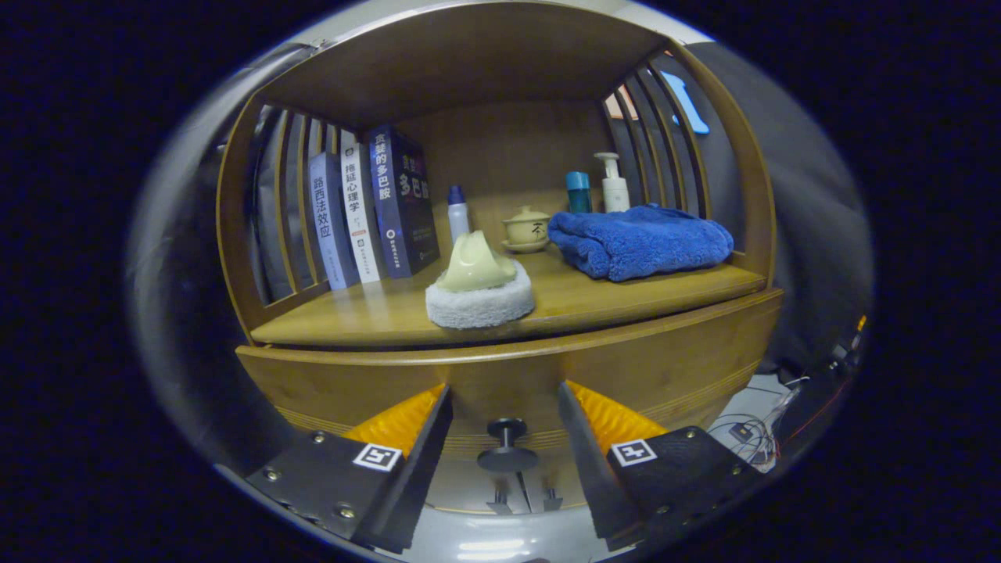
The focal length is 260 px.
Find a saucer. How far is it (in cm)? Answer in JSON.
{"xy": [536, 245], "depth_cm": 37.8}
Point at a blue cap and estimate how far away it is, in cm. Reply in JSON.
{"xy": [579, 182], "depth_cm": 36.3}
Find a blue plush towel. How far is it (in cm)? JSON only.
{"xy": [623, 245], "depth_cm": 18.4}
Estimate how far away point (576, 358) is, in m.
0.137
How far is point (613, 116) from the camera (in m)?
0.361
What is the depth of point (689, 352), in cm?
14.0
